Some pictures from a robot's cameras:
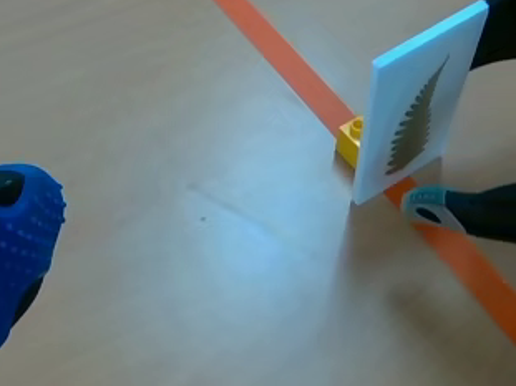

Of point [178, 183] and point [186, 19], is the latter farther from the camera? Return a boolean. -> true
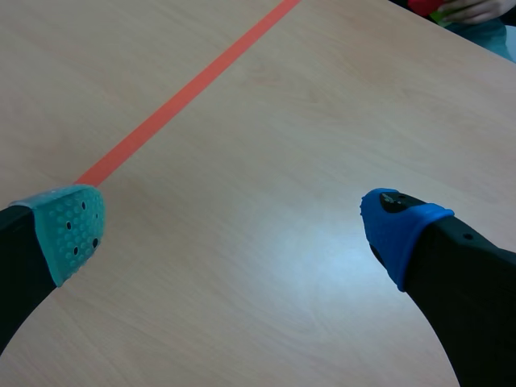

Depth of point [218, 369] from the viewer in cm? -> 25.6 centimeters
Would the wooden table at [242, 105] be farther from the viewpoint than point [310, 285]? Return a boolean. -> true
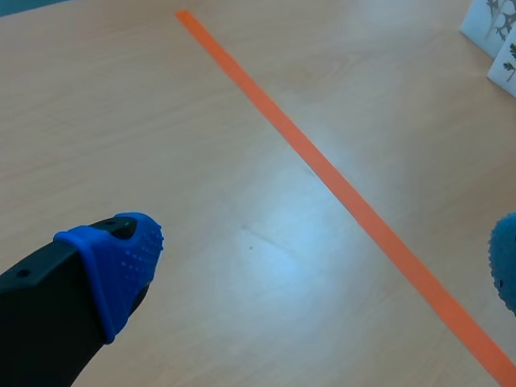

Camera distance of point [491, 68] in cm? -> 46.5 centimeters
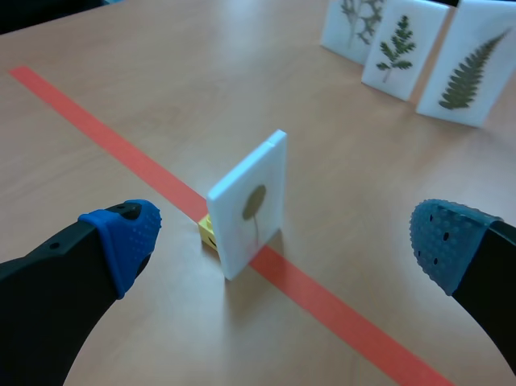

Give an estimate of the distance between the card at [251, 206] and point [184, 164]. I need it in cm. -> 11.5 centimeters
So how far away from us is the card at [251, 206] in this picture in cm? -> 17.3 centimeters
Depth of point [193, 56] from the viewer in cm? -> 38.3 centimeters
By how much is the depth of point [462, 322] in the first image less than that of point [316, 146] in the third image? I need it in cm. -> 9.1 centimeters
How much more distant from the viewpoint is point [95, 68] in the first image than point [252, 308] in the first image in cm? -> 7.8 centimeters
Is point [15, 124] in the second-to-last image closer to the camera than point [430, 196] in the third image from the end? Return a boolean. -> false
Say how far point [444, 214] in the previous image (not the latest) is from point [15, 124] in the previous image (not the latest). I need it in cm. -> 42.0 centimeters
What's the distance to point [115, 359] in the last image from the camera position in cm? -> 17.0 centimeters
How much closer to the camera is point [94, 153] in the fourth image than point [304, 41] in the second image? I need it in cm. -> 18.0 centimeters
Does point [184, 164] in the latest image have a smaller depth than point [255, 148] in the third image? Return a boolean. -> true
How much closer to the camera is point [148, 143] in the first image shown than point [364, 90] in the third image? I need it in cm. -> 9.2 centimeters
